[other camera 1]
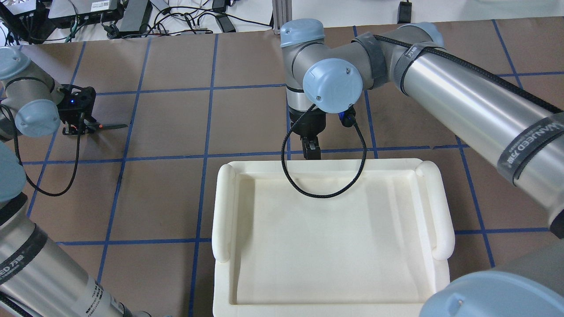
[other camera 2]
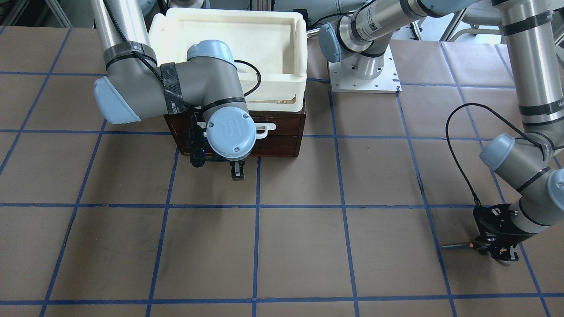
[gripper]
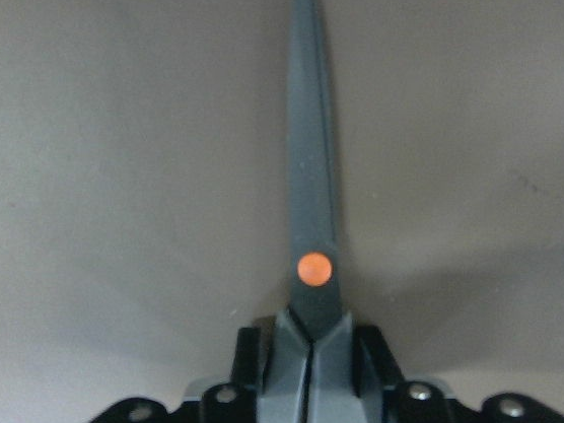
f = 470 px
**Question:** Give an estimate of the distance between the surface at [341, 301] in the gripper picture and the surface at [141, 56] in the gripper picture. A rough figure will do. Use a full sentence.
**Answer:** The distance of the surface at [341, 301] in the gripper picture from the surface at [141, 56] in the gripper picture is about 4 in.

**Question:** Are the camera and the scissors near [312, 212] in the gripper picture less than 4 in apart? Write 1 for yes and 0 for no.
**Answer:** 0

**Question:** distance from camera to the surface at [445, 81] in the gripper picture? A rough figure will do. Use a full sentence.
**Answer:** In camera coordinates, the surface at [445, 81] in the gripper picture has a depth of 5 in.

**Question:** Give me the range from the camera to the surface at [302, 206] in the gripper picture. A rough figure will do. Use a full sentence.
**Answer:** The surface at [302, 206] in the gripper picture sits 6 in from the camera.

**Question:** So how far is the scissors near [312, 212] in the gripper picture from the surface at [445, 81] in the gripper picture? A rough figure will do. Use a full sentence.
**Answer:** The scissors near [312, 212] in the gripper picture and the surface at [445, 81] in the gripper picture are 2 in apart.

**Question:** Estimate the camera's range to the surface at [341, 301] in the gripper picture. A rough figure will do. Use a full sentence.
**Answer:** The distance from the camera to the surface at [341, 301] in the gripper picture is 6 in.

